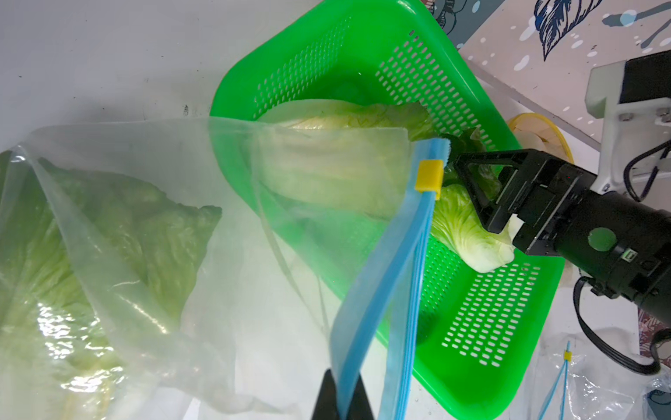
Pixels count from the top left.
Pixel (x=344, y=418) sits 7.2 cm from the camera.
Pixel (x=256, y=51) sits 22.5 cm from the camera.
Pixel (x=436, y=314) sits 38.3 cm from the camera.
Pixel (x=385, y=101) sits 38.5 cm from the camera.
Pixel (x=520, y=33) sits 46.6 cm from the camera.
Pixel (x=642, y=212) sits 19.1 cm from the camera.
